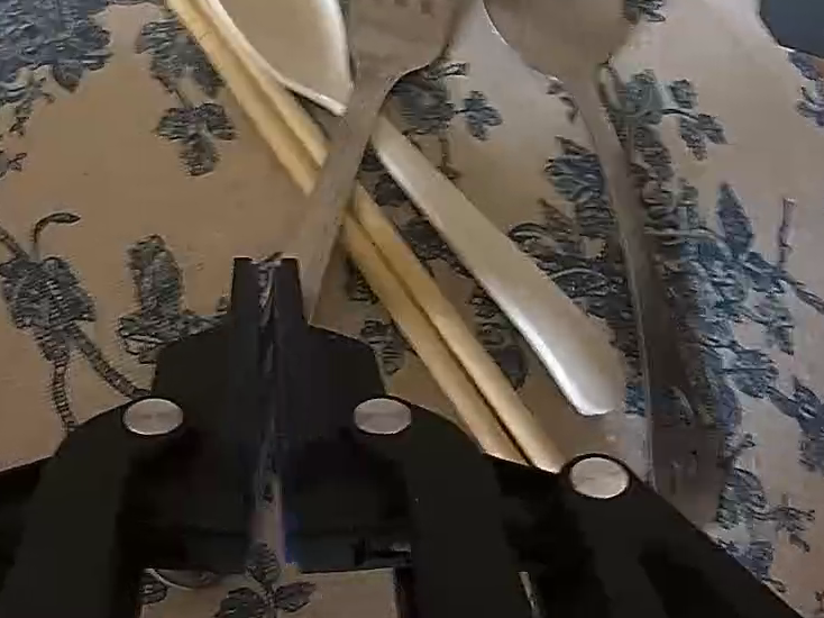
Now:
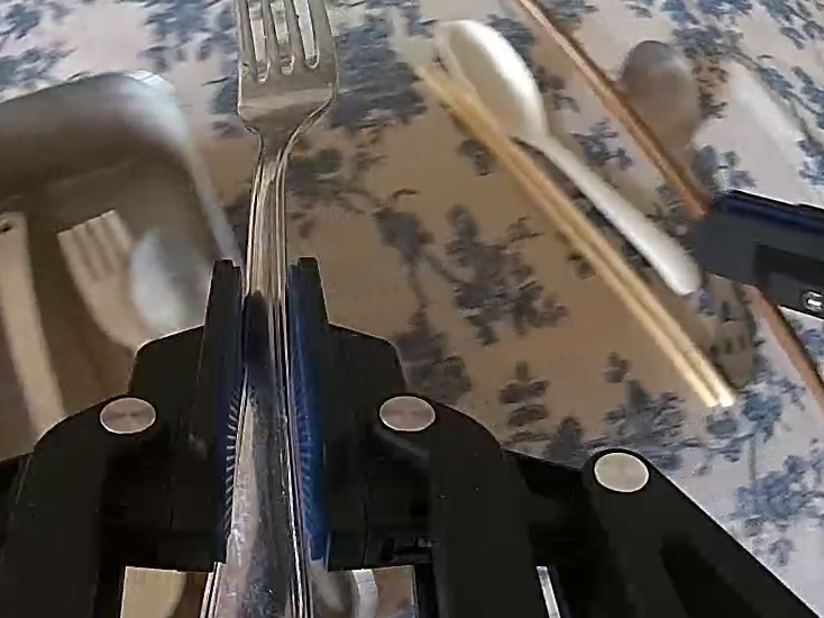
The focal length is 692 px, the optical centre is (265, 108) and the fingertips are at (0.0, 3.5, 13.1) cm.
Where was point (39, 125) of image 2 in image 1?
out of view
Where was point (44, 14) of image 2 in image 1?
out of view
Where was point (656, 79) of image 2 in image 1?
out of view
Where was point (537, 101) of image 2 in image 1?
[336, 17]
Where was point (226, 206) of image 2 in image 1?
out of view
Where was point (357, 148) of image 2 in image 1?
out of view
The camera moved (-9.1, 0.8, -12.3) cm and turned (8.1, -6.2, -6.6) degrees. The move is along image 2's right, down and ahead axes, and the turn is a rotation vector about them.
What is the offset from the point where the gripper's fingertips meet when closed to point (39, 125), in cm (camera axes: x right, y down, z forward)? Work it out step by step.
Match in image 1: out of view, so can't triangulate
Depth ≈ 25.1 cm
Right of the camera ≈ -8.5 cm
Down from the camera ≈ 0.6 cm
Offset = (right, down, depth) - fingertips = (-8.5, 0.6, 25.1) - (0.0, 3.5, 13.1) = (-8.5, -2.9, 12.0) cm
If I closed now, would that point be between the fingertips? no
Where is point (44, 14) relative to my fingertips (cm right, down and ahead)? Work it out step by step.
Match in image 1: out of view, so can't triangulate
Depth ≈ 35.2 cm
Right of the camera ≈ -11.8 cm
Down from the camera ≈ -5.0 cm
Offset = (right, down, depth) - fingertips = (-11.8, -5.0, 35.2) - (0.0, 3.5, 13.1) = (-11.8, -8.5, 22.1) cm
If I closed now, would that point be between the fingertips? no
